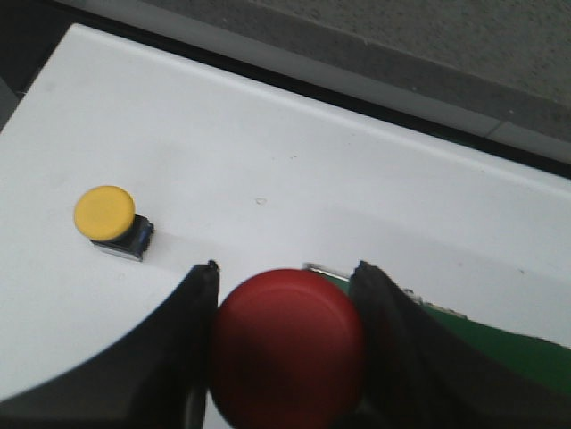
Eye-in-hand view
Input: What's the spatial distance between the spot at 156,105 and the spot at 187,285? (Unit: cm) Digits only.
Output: 33.0
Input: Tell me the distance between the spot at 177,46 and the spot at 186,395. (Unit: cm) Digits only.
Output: 39.6
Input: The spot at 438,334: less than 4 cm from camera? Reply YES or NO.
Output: NO
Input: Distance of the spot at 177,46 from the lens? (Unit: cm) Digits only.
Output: 42.7
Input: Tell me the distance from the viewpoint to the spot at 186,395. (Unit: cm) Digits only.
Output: 8.6
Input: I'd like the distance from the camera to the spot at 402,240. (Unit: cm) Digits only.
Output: 37.9
